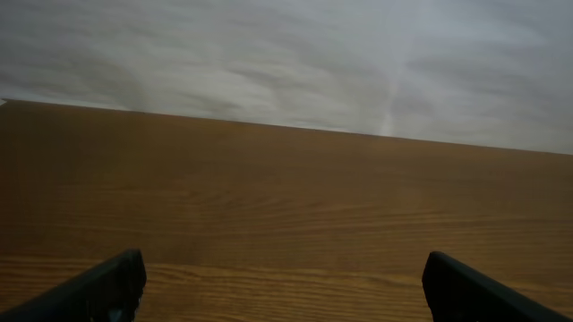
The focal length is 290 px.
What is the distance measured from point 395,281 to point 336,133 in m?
0.368

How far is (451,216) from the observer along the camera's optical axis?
42.0 cm

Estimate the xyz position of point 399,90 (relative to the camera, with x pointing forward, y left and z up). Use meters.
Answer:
(0.607, -0.249, 0.149)

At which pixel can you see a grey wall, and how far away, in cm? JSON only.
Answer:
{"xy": [286, 54], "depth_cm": 56.8}

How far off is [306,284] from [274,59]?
43.2 centimetres

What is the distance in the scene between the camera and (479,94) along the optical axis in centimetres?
61.2

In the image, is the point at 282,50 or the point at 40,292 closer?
the point at 40,292

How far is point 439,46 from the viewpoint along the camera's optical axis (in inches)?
22.08

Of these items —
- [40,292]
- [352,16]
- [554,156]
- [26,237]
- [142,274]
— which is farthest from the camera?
[554,156]

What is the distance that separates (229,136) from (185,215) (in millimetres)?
226

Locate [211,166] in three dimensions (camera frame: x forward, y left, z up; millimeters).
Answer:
(457, 110, -8)

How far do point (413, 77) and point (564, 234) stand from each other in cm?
35.8

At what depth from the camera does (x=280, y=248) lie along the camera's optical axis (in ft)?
1.091

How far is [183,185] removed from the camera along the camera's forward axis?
16.09 inches

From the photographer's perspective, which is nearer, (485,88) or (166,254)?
(166,254)

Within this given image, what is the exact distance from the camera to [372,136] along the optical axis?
64.1cm

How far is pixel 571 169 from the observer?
613 mm

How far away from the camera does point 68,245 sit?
0.986 feet
